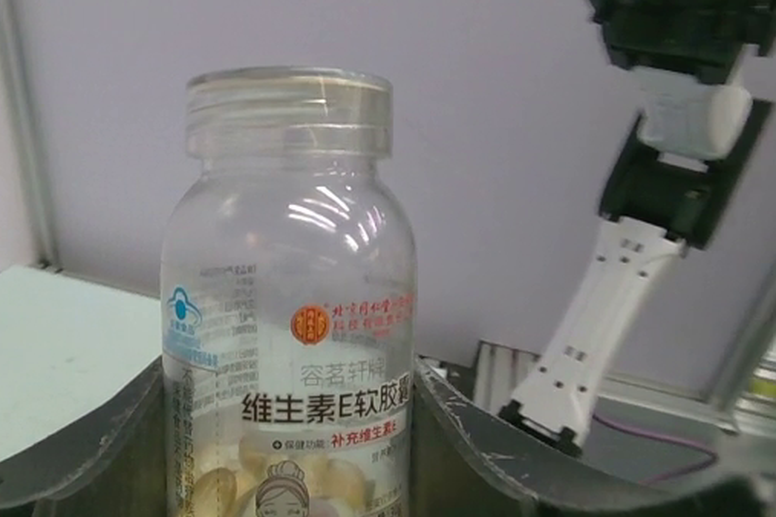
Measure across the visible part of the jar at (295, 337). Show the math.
Actual size ≈ 4.9 cm
Opposite edges: (163, 337), (412, 337)
Size in the image = 412 - 163 = 249 px
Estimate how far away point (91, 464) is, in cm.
8.3
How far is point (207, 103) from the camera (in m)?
0.11
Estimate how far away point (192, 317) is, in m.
0.11
